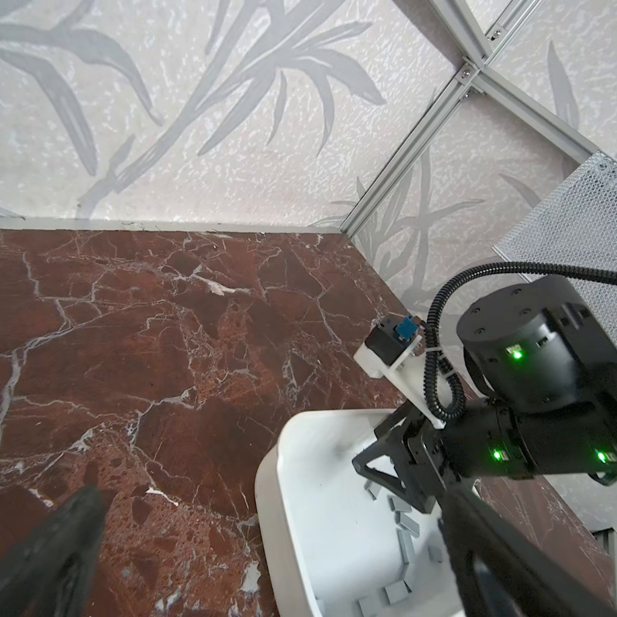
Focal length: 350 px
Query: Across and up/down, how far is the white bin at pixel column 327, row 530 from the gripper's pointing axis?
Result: Right 5.3cm; down 23.0cm.
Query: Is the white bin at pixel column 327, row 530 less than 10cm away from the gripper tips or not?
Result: No.
